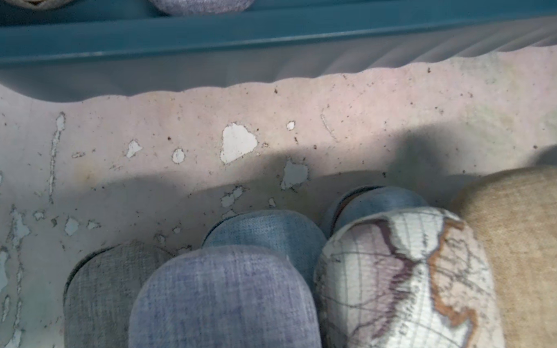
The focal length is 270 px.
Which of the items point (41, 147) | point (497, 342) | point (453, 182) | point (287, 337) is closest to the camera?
point (287, 337)

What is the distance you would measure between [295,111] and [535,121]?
14.7 cm

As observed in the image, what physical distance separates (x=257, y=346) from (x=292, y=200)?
0.289 feet

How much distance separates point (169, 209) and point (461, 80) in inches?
7.04

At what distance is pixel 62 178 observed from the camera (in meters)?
0.121

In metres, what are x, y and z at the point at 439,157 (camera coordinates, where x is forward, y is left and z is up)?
(0.177, -0.089, 0.007)

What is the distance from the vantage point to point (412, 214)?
0.325ft

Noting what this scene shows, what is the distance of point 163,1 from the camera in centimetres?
11.6

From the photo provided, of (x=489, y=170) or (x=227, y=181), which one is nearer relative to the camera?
(x=227, y=181)

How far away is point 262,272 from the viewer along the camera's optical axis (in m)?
0.076

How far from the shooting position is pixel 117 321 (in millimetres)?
96

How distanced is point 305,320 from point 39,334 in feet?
0.437

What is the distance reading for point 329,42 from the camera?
0.288ft

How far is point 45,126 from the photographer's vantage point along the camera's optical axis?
0.400 feet

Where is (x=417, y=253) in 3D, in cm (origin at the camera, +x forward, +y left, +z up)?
(9.1, -4.2, -2.4)

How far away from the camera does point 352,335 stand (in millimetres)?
85

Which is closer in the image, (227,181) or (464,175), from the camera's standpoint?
(227,181)
